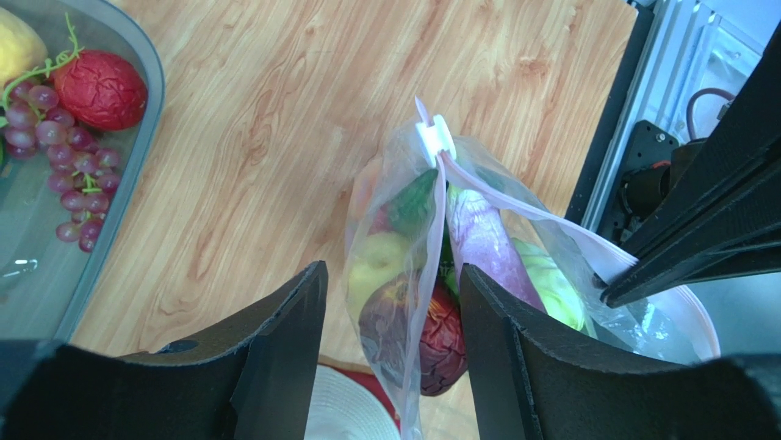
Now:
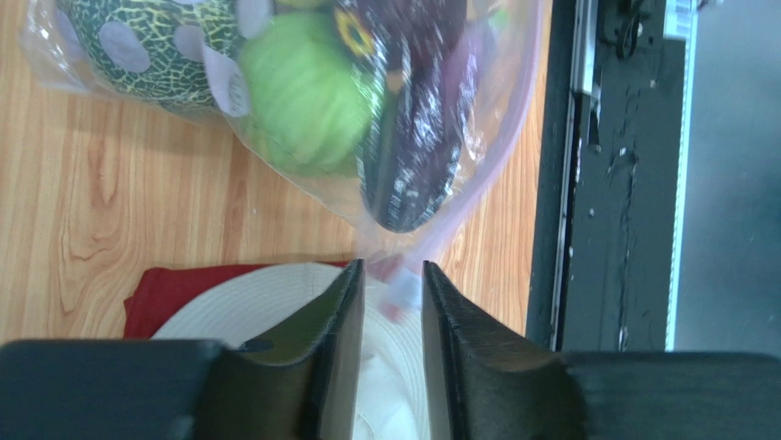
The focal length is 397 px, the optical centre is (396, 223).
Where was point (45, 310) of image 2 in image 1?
[125, 344]
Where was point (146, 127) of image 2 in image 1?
[245, 230]
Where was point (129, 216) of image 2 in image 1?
[209, 291]
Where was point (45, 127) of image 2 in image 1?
[177, 212]
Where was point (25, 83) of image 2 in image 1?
[176, 179]
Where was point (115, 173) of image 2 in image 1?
[211, 257]
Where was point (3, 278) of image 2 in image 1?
[107, 312]
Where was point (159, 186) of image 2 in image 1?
[238, 275]
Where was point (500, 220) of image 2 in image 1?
hidden
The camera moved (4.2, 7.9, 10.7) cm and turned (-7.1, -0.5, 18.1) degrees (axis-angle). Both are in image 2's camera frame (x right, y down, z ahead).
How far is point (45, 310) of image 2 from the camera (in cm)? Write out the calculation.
Match in image 1: (125, 344)
Lens distortion: small
With the camera's turn undone = (125, 344) rotated by (7.1, 0.5, -18.1) degrees = (182, 365)
Disparity in x = 182 - 45 = 137 px
Pixels from centre = 182 - 396 = -214 px
Depth = (focal length × move right - pixels from centre × move ahead) / disparity = (397 × 4.2 - (-214) × 10.7) / 137 = (1667.4 - (-2289.8)) / 137 = 3957.2 / 137 = 28.9 cm
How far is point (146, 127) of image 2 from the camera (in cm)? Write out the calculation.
Match in image 1: (245, 230)
Lens distortion: small
With the camera's turn undone = (245, 230) rotated by (7.1, 0.5, -18.1) degrees = (251, 227)
Disparity in x = 251 - 146 = 105 px
Pixels from centre = 251 - 396 = -145 px
Depth = (focal length × move right - pixels from centre × move ahead) / disparity = (397 × 4.2 - (-145) × 10.7) / 105 = (1667.4 - (-1551.5)) / 105 = 3218.9 / 105 = 30.7 cm
